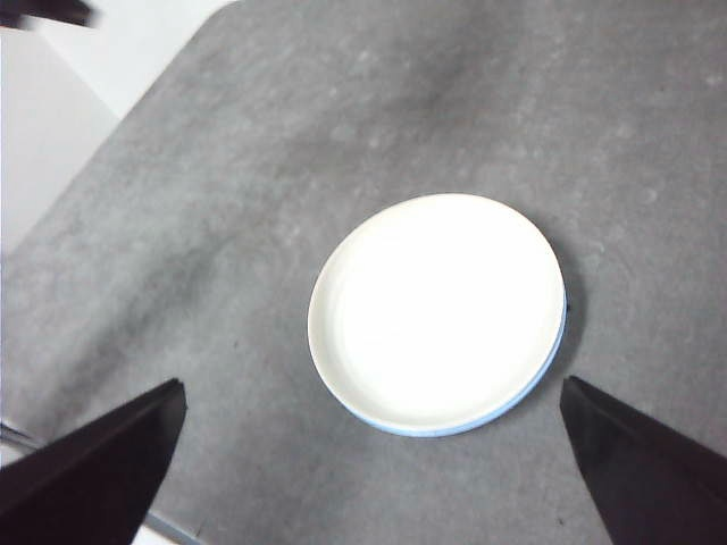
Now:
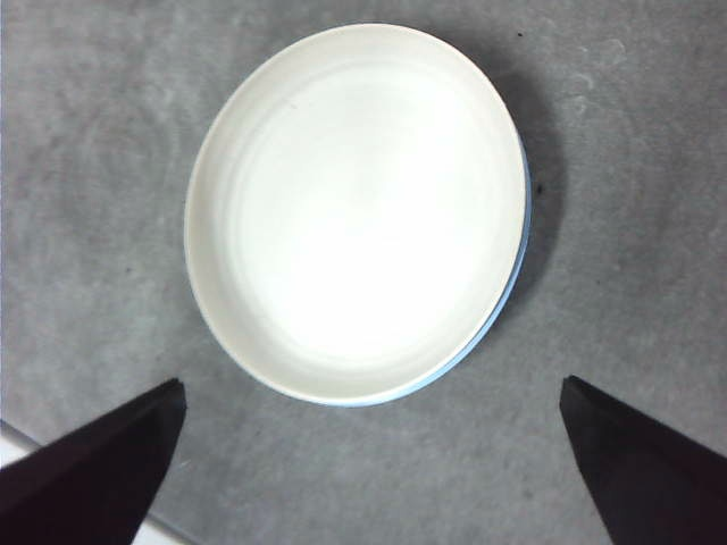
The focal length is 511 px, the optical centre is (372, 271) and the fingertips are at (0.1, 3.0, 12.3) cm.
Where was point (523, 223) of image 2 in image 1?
[560, 317]
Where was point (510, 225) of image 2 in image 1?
[550, 322]
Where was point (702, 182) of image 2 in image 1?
[677, 310]
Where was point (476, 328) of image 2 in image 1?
[520, 388]
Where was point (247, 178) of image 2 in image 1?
[354, 282]
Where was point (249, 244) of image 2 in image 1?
[348, 326]
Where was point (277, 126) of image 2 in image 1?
[384, 249]
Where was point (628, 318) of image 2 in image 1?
[633, 393]
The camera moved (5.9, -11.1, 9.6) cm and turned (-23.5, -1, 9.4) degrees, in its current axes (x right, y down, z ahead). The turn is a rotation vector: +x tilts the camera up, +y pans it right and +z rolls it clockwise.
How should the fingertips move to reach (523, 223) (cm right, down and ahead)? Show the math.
Match in image 1: (560, 317)
Lens distortion: small
With the camera's turn undone = (560, 317) rotated by (23.5, 1, -9.4) degrees = (570, 66)
Parallax in y = 66 - 223 = -157 px
Pixels from centre = 66 - 271 = -205 px
Depth = (focal length * move down - pixels from centre * move ahead) / parallax = (511 * (-11.1) - (-205) * 9.6) / (-157) = (-5672.1 - (-1968)) / (-157) = -3704.1 / (-157) = 23.6 cm
Right of the camera = (x - centre x) * depth / focal length = (523 - 372) * 23.6 / 511 = 7.0 cm
Down from the camera = (y - centre y) * depth / focal length = (223 - 271) * 23.6 / 511 = -2.2 cm
Offset = (right, down, depth) - fingertips = (7.0, -2.2, 23.6) - (0.1, 3.0, 12.3) = (6.9, -5.2, 11.3) cm
Would closing now pinch that exact spot? no
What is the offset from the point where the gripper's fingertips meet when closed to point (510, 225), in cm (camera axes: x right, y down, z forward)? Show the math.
Match in image 1: (550, 322)
Lens distortion: small
With the camera's turn undone = (550, 322) rotated by (23.5, 1, -9.4) degrees = (559, 74)
Parallax in y = 74 - 225 = -151 px
Pixels from centre = 74 - 271 = -197 px
Depth = (focal length * move down - pixels from centre * move ahead) / parallax = (511 * (-11.1) - (-197) * 9.6) / (-151) = (-5672.1 - (-1891.2)) / (-151) = -3780.9 / (-151) = 25.0 cm
Right of the camera = (x - centre x) * depth / focal length = (510 - 372) * 25.0 / 511 = 6.8 cm
Down from the camera = (y - centre y) * depth / focal length = (225 - 271) * 25.0 / 511 = -2.3 cm
Offset = (right, down, depth) - fingertips = (6.8, -2.3, 25.0) - (0.1, 3.0, 12.3) = (6.7, -5.3, 12.7) cm
Would closing now pinch that exact spot? no
